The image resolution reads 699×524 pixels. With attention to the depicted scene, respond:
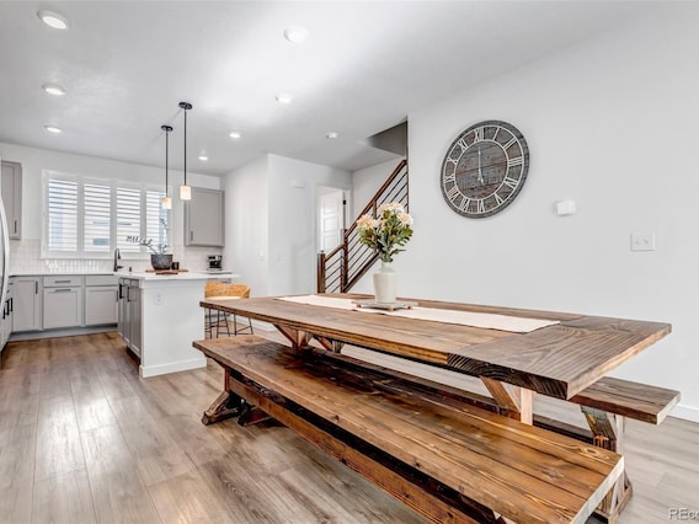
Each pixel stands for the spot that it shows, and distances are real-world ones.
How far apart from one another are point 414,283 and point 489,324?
2444 millimetres

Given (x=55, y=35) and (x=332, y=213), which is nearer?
(x=55, y=35)

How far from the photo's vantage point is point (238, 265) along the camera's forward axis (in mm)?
6195

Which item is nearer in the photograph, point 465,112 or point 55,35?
point 55,35

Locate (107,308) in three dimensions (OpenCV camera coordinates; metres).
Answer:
(-3.43, 0.66, 5.28)

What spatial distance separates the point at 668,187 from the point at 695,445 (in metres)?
1.56

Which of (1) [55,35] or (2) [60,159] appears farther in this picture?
(2) [60,159]

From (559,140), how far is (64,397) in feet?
14.1

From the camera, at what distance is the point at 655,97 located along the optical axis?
2.43m

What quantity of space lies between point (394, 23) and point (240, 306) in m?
2.16

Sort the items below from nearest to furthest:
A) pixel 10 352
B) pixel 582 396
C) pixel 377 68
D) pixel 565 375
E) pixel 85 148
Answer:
pixel 565 375
pixel 582 396
pixel 377 68
pixel 10 352
pixel 85 148

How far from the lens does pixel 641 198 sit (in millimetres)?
2482

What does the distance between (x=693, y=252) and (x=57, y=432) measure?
4.09 meters

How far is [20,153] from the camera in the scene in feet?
16.7

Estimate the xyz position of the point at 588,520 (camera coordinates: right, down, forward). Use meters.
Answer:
(0.93, 1.00, 1.41)

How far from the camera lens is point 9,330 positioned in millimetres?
4325

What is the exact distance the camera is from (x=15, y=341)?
4.80 m

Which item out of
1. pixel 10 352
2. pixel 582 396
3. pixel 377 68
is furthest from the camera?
pixel 10 352

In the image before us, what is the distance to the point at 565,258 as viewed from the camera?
2842 millimetres

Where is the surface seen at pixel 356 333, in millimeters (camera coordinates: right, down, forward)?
(26, 270, 1381)

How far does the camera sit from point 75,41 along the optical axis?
2.72m

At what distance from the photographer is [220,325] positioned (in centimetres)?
556

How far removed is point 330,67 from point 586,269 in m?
2.59
